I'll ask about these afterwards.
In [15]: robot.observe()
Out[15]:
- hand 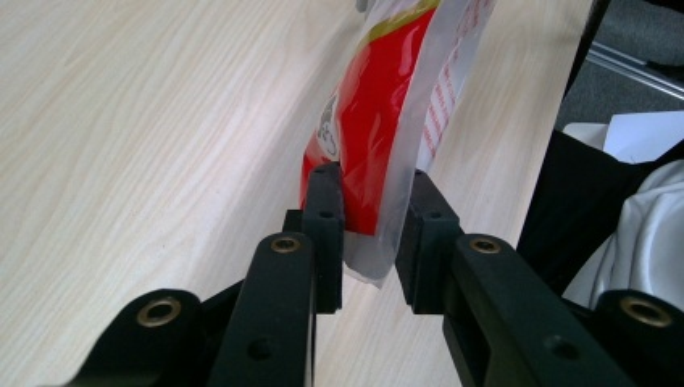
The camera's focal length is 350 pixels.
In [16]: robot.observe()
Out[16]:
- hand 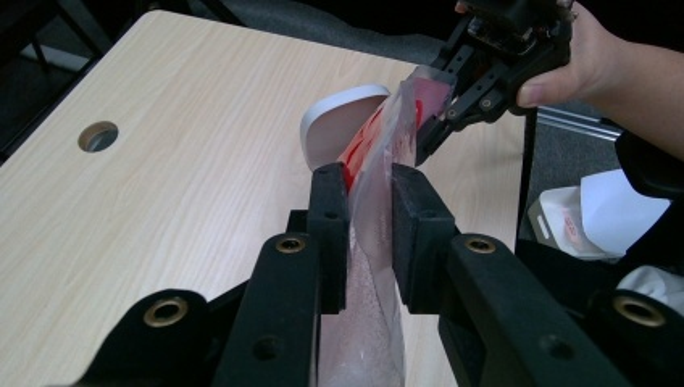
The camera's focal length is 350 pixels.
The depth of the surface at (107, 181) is 41.1 centimeters.
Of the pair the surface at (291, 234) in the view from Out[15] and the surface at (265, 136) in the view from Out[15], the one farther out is the surface at (265, 136) in the view from Out[15].
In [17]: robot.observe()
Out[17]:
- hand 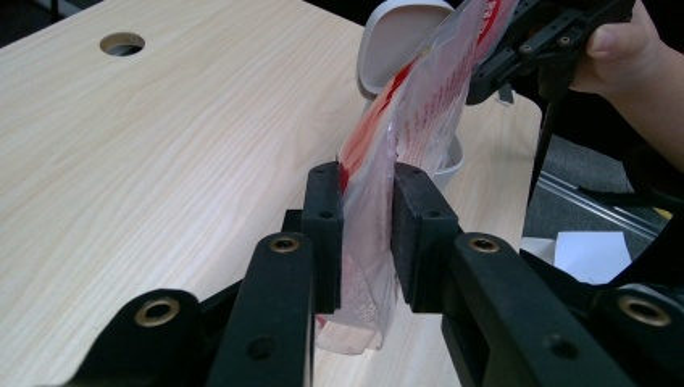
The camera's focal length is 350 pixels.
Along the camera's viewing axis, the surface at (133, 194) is 31.5 centimeters out.
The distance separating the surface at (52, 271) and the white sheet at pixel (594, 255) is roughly 120.7 centimeters.
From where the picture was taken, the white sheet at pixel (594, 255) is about 100.1 centimeters away.
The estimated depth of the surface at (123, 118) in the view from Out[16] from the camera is 45.6 centimeters.
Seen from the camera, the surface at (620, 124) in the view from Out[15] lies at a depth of 92.5 centimeters.
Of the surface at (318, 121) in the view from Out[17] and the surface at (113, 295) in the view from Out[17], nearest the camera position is the surface at (113, 295) in the view from Out[17].
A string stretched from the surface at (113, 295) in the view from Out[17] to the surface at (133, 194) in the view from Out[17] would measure 9.3 centimeters.
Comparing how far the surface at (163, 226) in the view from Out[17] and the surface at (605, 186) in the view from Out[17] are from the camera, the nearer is the surface at (163, 226) in the view from Out[17].
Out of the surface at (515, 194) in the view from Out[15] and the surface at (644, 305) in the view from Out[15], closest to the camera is the surface at (644, 305) in the view from Out[15].
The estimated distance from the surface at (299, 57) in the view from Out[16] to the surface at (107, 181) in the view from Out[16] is 30.1 centimeters.
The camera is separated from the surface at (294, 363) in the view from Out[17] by 4.9 centimeters.
